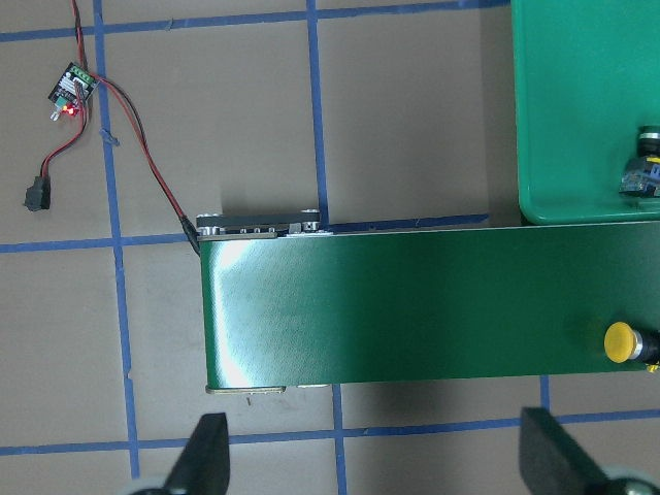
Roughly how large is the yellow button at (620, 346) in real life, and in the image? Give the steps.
Actual size ≈ 3.8 cm
Endpoints: (620, 322), (620, 362)
Size in the image = 362 − 322 = 40 px
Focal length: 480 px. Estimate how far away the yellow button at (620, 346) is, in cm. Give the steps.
Depth = focal length × actual size ÷ size in the image = 480 × 3.8 ÷ 40 = 45.6 cm
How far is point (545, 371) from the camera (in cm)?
47.3
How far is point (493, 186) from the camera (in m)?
0.543
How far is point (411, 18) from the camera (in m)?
0.535
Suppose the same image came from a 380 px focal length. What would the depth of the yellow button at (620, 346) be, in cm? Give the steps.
Depth = focal length × actual size ÷ size in the image = 380 × 3.8 ÷ 40 = 36.1 cm
